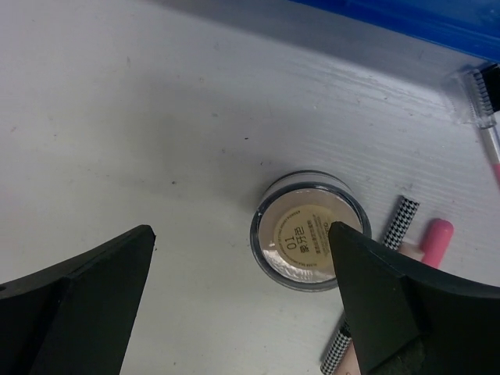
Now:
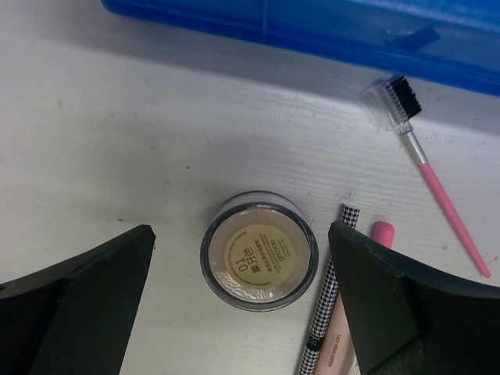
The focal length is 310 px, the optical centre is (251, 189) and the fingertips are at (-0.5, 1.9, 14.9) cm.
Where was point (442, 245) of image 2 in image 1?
out of view
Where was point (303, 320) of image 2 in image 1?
[340, 305]
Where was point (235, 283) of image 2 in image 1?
[281, 261]
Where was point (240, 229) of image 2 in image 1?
[294, 208]
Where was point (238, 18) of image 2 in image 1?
out of view
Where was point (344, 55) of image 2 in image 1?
[433, 34]
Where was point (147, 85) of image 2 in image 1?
[216, 49]
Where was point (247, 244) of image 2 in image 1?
[299, 223]
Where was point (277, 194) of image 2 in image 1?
[334, 176]
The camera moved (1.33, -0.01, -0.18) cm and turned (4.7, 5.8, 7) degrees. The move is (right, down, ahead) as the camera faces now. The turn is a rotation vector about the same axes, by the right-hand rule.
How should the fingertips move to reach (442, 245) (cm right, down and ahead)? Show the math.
In image 1: out of view, so can't triangulate
Depth by eye: about 18.4 cm
Right of the camera: about 11.5 cm
Down from the camera: about 3.4 cm
From the fingertips = (right, down, depth) - fingertips = (11.5, 3.4, 18.4) - (-0.5, 1.9, 14.9) = (12.0, 1.5, 3.5) cm
Would the fingertips close on that exact spot? no
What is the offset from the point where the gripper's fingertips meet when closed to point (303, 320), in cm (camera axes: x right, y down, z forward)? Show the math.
In image 1: (340, 305)
Lens distortion: small
With the camera's turn undone = (340, 305) rotated by (-4.7, -5.8, -7) degrees = (324, 321)
Shift in x = 324 - 303 = 21 px
Pixels from centre = 324 - 251 = 73 px
Depth = (focal length * move right - pixels from centre * move ahead) / shift = (310 * 1.33 - 73 * (-0.18)) / 21 = (412.3 - (-13.14)) / 21 = 425.44 / 21 = 20.3 cm
Right of the camera = (x - centre x) * depth / focal length = (303 - 251) * 20.3 / 310 = 3.4 cm
Down from the camera = (y - centre y) * depth / focal length = (320 - 189) * 20.3 / 310 = 8.6 cm
From the fingertips = (right, down, depth) - fingertips = (3.4, 8.6, 20.3) - (-0.5, 1.9, 14.9) = (3.9, 6.7, 5.4) cm
Would the fingertips close on that exact spot? no
